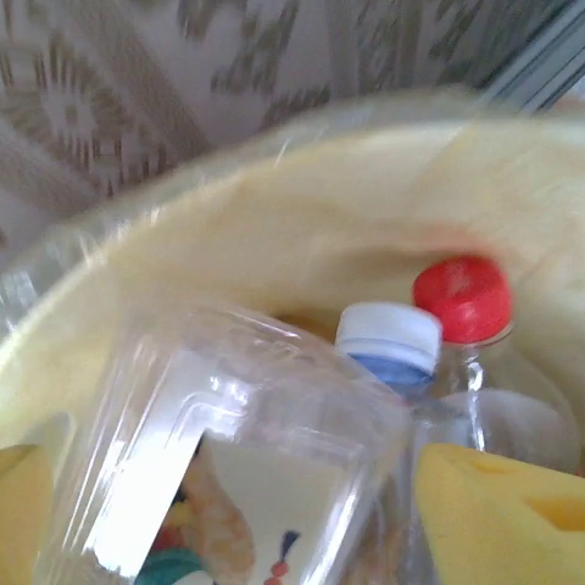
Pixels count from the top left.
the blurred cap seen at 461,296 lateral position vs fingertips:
75 mm right
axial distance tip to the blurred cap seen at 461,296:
68 mm
